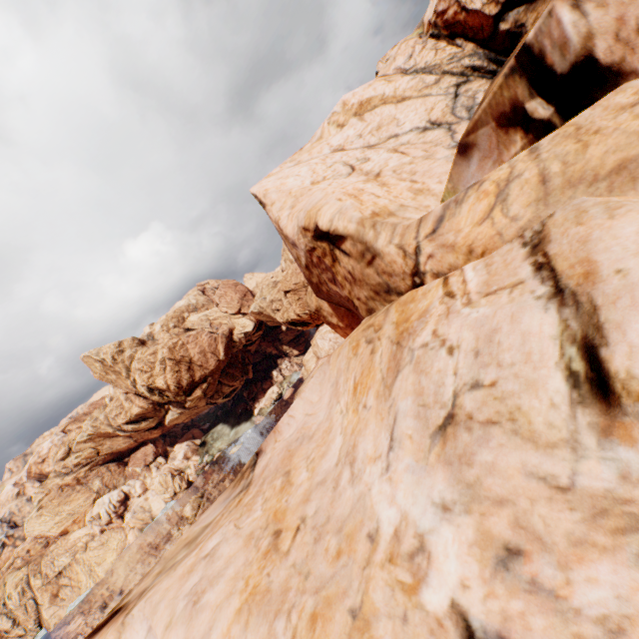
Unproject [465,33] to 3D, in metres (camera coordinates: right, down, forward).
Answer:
(7.25, -14.18, 15.84)

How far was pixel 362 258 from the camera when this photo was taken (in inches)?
377

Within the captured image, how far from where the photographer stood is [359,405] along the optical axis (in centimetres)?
743

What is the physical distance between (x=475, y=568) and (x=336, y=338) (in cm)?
6937

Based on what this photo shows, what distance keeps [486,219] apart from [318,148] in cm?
1372

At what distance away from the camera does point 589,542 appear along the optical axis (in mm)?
3414

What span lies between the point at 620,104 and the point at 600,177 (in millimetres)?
1549

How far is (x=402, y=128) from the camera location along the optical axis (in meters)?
15.5

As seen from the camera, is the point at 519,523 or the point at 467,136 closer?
the point at 519,523

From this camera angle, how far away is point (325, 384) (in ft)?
32.0

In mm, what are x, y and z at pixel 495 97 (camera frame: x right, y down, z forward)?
(3990, -5030, 7234)

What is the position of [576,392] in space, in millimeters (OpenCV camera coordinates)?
(2930, 836, 3641)

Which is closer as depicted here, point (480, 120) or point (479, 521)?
point (479, 521)

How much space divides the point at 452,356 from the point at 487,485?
204cm

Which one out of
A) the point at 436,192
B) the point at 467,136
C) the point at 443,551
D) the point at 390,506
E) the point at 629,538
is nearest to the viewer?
the point at 629,538

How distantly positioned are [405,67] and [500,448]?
20.7 metres

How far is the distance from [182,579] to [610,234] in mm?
10106

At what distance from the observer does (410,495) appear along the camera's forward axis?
4.79m

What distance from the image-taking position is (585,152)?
564 cm

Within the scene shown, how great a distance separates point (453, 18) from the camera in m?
15.8

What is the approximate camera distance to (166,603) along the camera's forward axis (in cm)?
666

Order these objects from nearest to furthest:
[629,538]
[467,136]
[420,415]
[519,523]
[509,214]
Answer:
[629,538], [519,523], [420,415], [509,214], [467,136]

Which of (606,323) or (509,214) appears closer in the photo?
(606,323)
